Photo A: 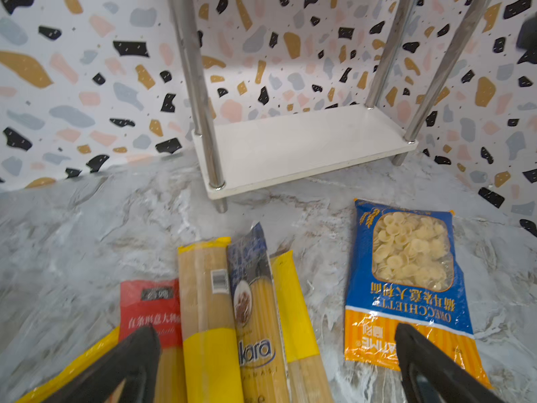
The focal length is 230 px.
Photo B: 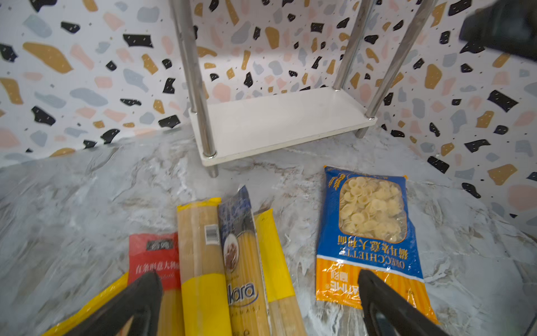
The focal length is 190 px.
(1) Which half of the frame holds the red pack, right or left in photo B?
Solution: Left.
